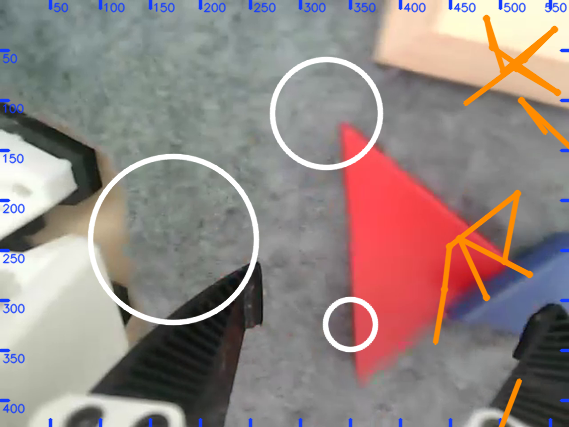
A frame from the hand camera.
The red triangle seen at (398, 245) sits 132 mm from the camera.
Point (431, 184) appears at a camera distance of 123 mm.
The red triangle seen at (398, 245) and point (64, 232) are 114 mm apart.
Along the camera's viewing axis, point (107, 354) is 111 mm out.
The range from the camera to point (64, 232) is 140 mm.
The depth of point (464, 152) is 118 mm.
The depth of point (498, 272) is 133 mm.
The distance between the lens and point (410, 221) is 128 mm.
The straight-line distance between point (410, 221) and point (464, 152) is 26 mm.
